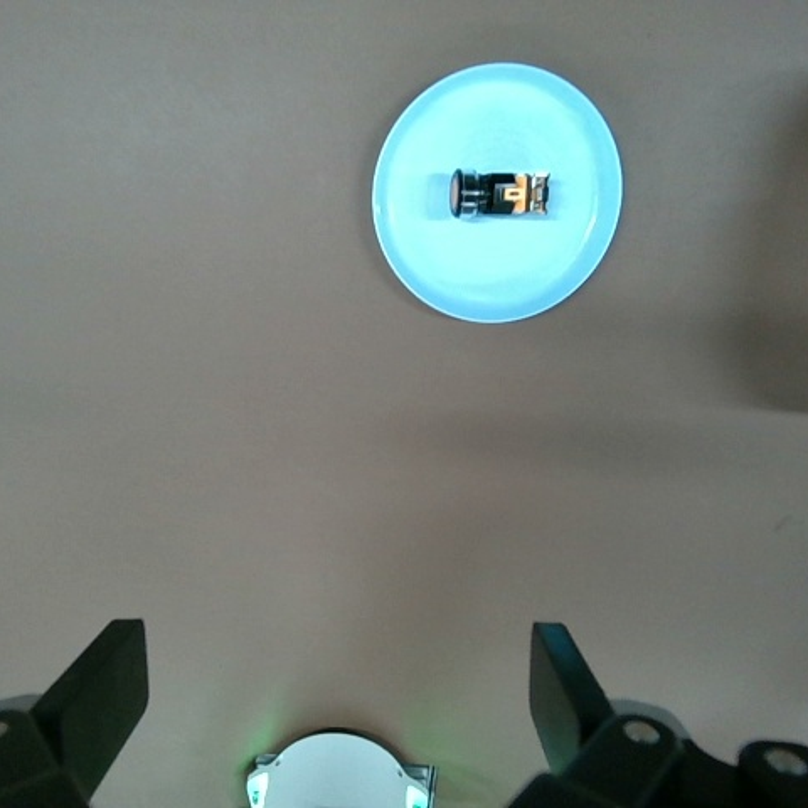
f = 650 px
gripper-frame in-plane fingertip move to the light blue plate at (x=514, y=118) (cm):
11 to the right / 25 up
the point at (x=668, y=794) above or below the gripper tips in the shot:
below
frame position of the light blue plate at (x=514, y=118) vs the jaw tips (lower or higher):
higher
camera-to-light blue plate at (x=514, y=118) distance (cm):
48
